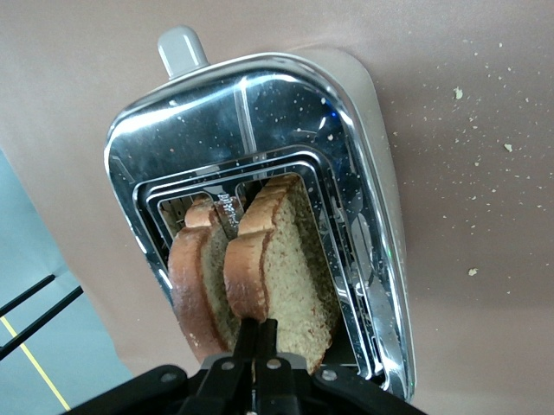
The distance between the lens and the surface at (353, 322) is 0.194 metres.
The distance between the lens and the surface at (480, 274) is 0.352 metres.
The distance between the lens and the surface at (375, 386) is 0.103 metres.
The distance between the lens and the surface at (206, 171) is 0.172 metres.
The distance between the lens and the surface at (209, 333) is 0.154 metres.
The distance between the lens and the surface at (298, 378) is 0.116 metres.
